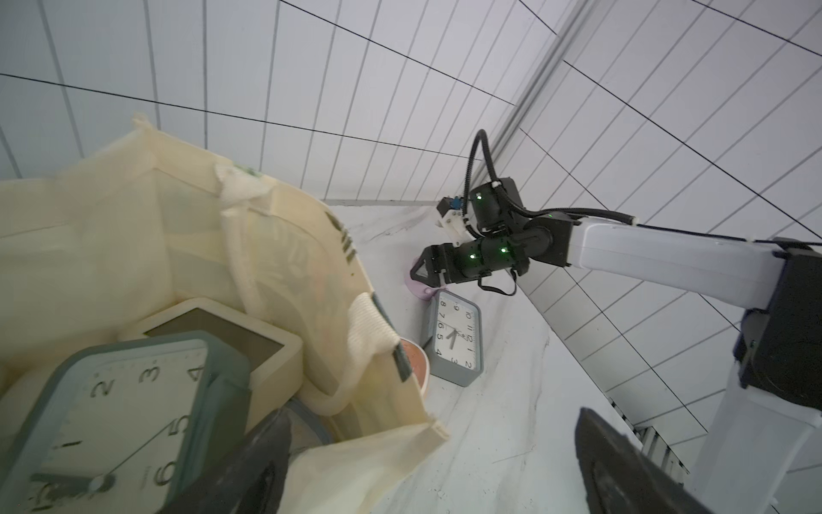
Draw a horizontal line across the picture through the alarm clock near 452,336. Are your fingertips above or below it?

below

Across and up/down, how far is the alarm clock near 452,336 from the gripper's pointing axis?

right by 4.6 cm and down by 24.5 cm

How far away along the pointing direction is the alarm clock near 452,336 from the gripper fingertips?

31.9 cm

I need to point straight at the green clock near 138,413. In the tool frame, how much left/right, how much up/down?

left by 16.7 cm and down by 6.2 cm

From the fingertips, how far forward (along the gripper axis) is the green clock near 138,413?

4.9 cm

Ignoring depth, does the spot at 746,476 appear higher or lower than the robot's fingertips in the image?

lower

